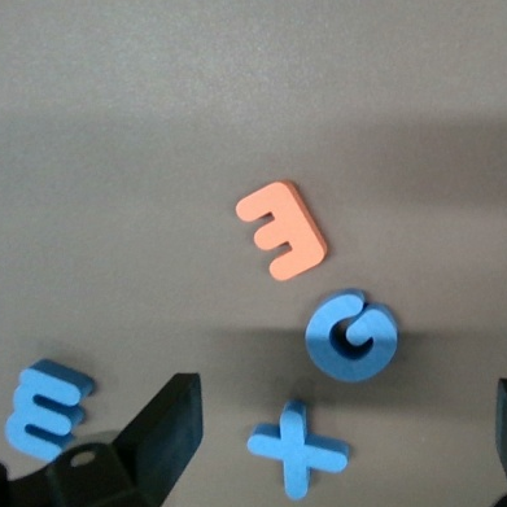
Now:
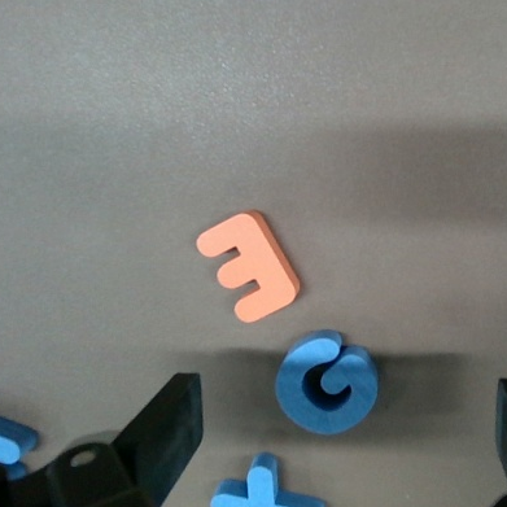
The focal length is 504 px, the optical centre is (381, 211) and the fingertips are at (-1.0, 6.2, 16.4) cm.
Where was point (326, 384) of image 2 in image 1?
[351, 337]
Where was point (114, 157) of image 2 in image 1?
[161, 132]
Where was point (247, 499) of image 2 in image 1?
[279, 440]
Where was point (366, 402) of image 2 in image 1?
[386, 353]
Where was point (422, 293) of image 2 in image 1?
[437, 256]
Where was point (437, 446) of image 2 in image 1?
[452, 394]
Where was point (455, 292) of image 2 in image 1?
[468, 255]
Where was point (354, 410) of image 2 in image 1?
[376, 360]
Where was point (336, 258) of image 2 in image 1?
[360, 224]
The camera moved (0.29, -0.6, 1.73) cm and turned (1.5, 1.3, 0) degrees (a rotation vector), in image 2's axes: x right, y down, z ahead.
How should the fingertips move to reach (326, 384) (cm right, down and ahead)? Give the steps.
Match in image 1: (351, 337)
Lens distortion: small
With the camera's turn undone = (351, 337) rotated by (-1.5, -1.3, 0) degrees = (339, 351)
Disparity in y = 351 − 384 = -33 px
Pixels from centre = 351 − 211 = 140 px
Depth = (focal length × move down − pixels from centre × move ahead) ÷ disparity = (504 × (-0.6) − 140 × 1.73) ÷ (-33) = (-302.4 − 242.2) ÷ (-33) = -544.6 ÷ (-33) = 16.5 cm
Right of the camera = (x − centre x) × depth ÷ focal length = (326 − 381) × 16.5 ÷ 504 = -1.8 cm
Down from the camera = (y − centre y) × depth ÷ focal length = (384 − 211) × 16.5 ÷ 504 = 5.7 cm
Offset = (right, down, depth) − fingertips = (-1.8, 5.7, 16.5) − (-1.0, 6.2, 16.4) = (-0.8, -0.5, 0.1) cm
Would closing now pinch that exact spot? yes
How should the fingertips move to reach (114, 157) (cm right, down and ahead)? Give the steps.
Match in image 1: (161, 132)
Lens distortion: small
With the camera's turn undone = (161, 132) rotated by (-1.5, -1.3, 0) degrees = (148, 145)
Disparity in x = 148 − 114 = 34 px
Pixels from centre = 148 − 381 = -233 px
Depth = (focal length × move right − pixels from centre × move ahead) ÷ disparity = (504 × 0.29 − (-233) × 1.73) ÷ 34 = (146.16 − (-403.09)) ÷ 34 = 549.25 ÷ 34 = 16.2 cm
Right of the camera = (x − centre x) × depth ÷ focal length = (114 − 381) × 16.2 ÷ 504 = -8.6 cm
Down from the camera = (y − centre y) × depth ÷ focal length = (157 − 211) × 16.2 ÷ 504 = -1.7 cm
Offset = (right, down, depth) − fingertips = (-8.6, -1.7, 16.2) − (-1.0, 6.2, 16.4) = (-7.6, -7.9, -0.2) cm
Would closing now pinch that exact spot? no
